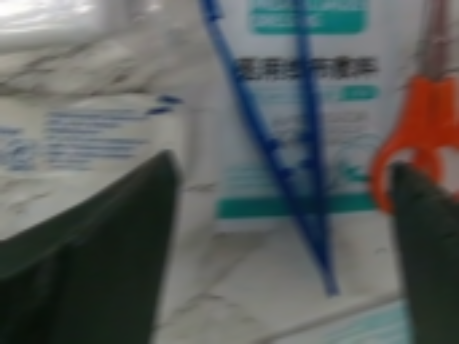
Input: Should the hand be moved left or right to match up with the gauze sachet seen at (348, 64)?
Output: Pretty sure it's right.
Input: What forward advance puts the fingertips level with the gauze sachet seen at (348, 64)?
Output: 43 mm.
